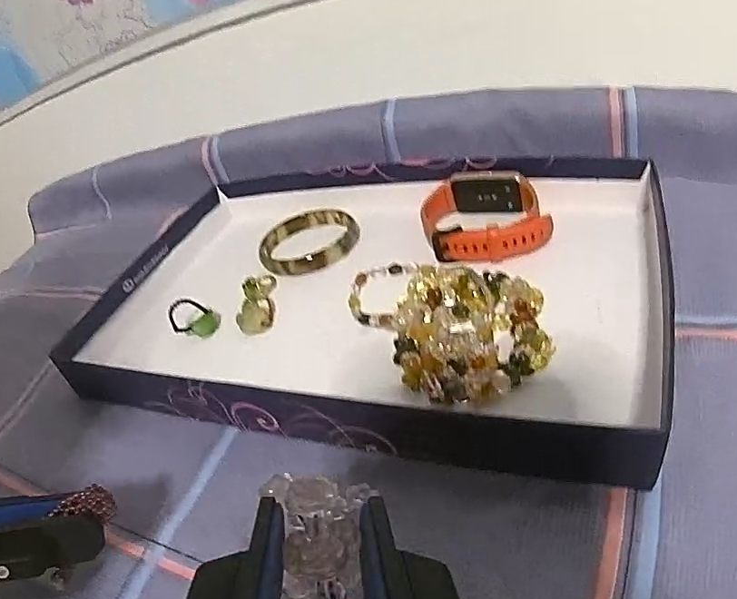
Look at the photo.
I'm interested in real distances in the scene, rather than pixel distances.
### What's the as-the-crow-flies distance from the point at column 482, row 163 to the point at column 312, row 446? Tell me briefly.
It comes to 8 inches.

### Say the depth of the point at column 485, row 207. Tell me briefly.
Roughly 13 inches from the viewpoint.

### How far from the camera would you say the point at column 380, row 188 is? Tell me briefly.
Somewhere near 14 inches.

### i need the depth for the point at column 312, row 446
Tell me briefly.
About 9 inches from the camera.

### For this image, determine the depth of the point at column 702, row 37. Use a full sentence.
The camera is 12 inches from the point at column 702, row 37.

